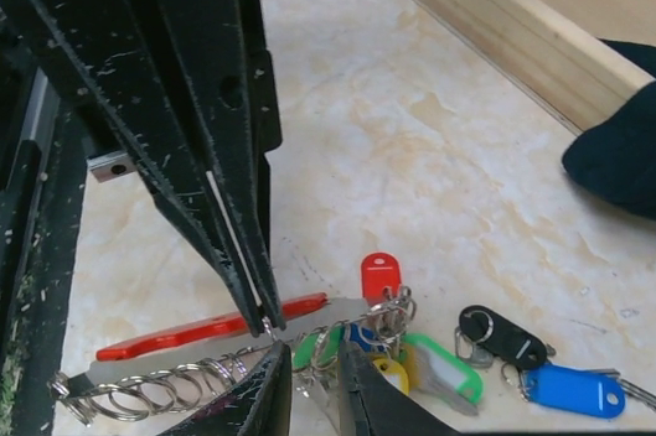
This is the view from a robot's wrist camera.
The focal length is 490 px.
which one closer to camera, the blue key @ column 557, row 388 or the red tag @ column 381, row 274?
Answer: The blue key, I think.
